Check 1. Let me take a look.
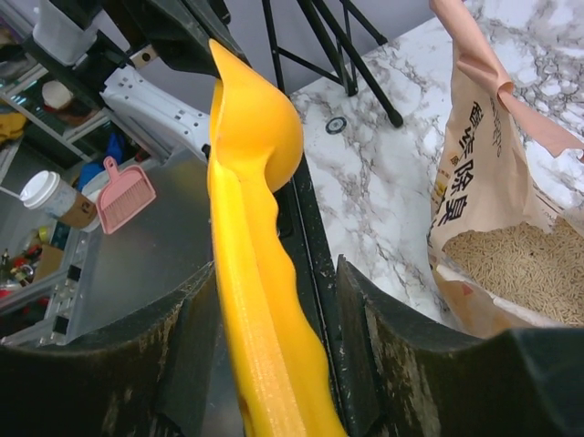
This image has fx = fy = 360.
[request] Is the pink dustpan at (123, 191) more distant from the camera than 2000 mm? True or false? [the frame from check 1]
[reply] false
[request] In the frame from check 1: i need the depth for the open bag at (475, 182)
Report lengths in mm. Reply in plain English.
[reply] By my estimate, the open bag at (475, 182) is 235 mm from the camera.
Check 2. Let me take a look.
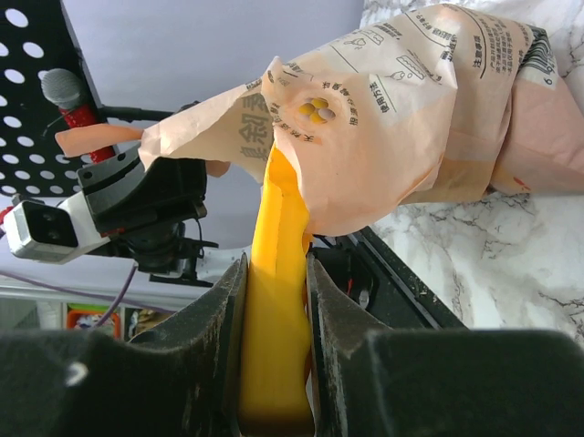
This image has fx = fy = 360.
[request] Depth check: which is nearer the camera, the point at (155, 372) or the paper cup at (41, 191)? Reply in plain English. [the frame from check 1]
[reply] Depth-wise, of the point at (155, 372) and the paper cup at (41, 191), the nearer is the point at (155, 372).
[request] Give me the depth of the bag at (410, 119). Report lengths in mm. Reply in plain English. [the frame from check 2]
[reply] The camera sees the bag at (410, 119) at a depth of 174 mm.
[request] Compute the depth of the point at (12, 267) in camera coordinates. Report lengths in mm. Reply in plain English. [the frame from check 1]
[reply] From the lens, the point at (12, 267) is about 1852 mm away.
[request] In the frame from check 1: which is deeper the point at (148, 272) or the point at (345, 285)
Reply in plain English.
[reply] Between the point at (345, 285) and the point at (148, 272), the one that lies farther from the camera is the point at (148, 272).
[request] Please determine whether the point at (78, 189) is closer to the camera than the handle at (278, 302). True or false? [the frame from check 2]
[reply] false
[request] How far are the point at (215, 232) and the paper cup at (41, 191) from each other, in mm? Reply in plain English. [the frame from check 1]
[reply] The vector from the point at (215, 232) to the paper cup at (41, 191) has a length of 778 mm.
